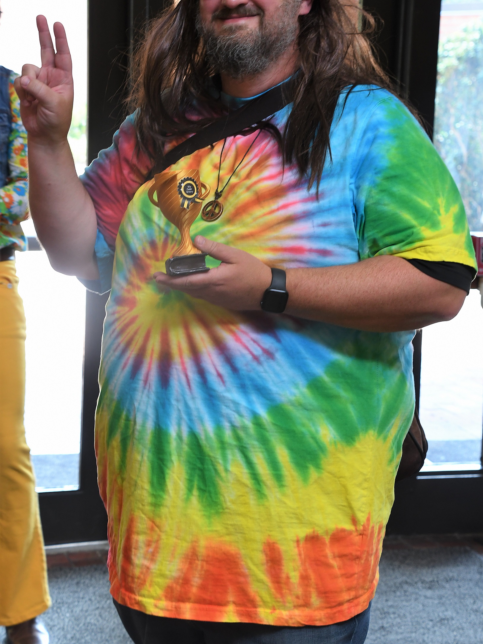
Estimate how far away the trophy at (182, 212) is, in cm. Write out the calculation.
Edges: (178, 170), (181, 275)
True span ≈ 16.8 cm
Span in the image = sqrt((181 - 178)^2 + (275 - 170)^2) = 105 px
Focal length ≈ 1720 px
Distance from the camera = focal length * true span / span in the image = 1720 * 16.8 / 105 = 275.2 cm
